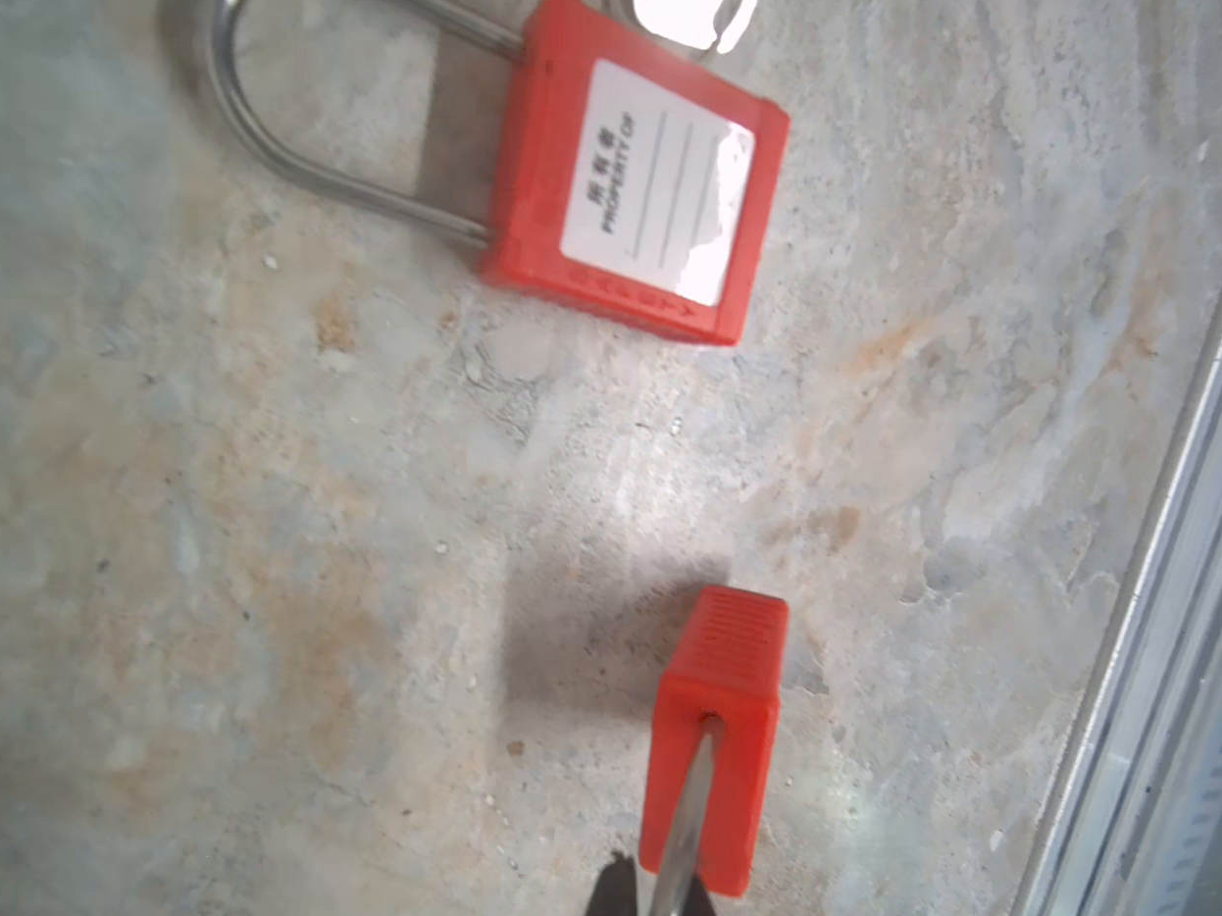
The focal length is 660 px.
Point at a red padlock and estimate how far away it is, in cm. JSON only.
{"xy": [639, 150], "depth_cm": 10.5}
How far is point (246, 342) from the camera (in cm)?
10.6
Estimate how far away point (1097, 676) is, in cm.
24.2
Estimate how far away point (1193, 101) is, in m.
0.19
